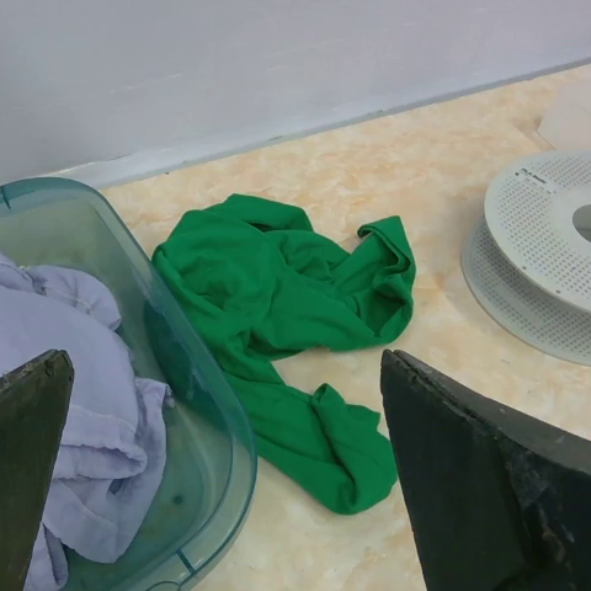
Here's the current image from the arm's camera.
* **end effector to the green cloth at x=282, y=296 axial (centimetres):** 20.0
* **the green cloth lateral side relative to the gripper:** right
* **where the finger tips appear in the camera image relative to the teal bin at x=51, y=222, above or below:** below
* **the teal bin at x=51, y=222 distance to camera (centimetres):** 48.7
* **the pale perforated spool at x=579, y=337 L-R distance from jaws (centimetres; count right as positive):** 30.2
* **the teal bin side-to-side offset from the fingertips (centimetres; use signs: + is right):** -15.9
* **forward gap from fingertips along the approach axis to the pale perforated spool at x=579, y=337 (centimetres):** 18.1
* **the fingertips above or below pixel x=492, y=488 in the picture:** above
